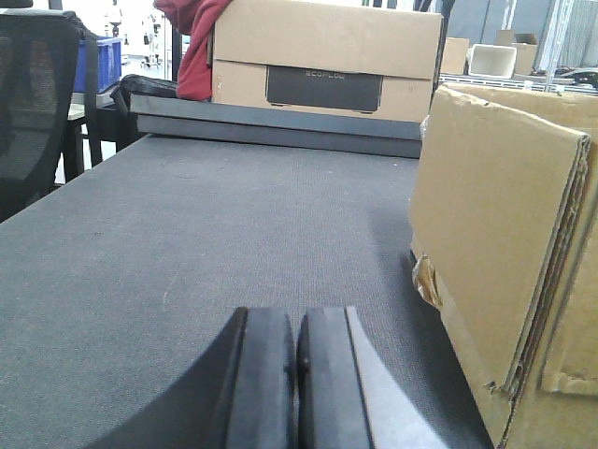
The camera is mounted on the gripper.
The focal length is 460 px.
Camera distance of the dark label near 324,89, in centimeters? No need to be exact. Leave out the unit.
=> 94
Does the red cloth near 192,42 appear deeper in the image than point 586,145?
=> Yes.
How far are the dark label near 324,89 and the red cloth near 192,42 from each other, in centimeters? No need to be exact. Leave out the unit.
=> 28
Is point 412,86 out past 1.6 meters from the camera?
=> No.
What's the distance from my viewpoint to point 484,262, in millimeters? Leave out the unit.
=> 303
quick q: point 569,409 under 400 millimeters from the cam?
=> Yes.
